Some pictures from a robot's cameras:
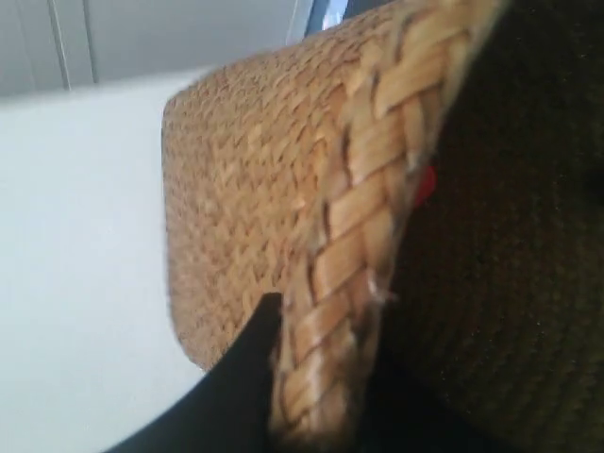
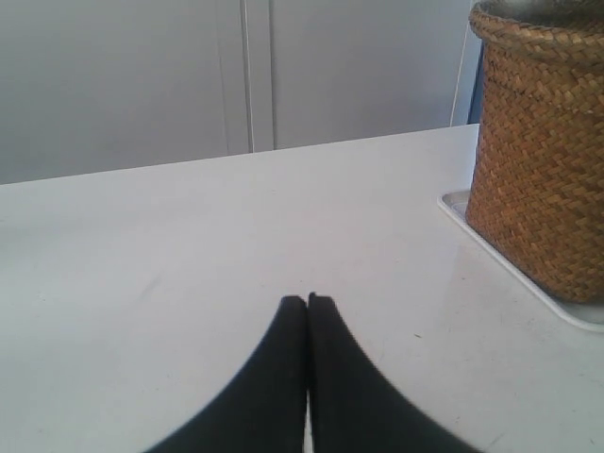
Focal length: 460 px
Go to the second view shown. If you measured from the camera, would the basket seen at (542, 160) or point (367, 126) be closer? basket seen at (542, 160)
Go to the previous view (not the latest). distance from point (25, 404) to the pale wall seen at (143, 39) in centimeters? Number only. 71.0
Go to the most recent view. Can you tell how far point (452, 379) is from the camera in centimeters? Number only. 35.0
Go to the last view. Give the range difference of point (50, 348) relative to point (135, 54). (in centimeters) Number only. -53.9
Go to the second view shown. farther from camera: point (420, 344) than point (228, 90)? nope
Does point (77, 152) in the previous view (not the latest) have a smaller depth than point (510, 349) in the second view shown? nope
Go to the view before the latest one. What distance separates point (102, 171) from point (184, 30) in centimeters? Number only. 47.8
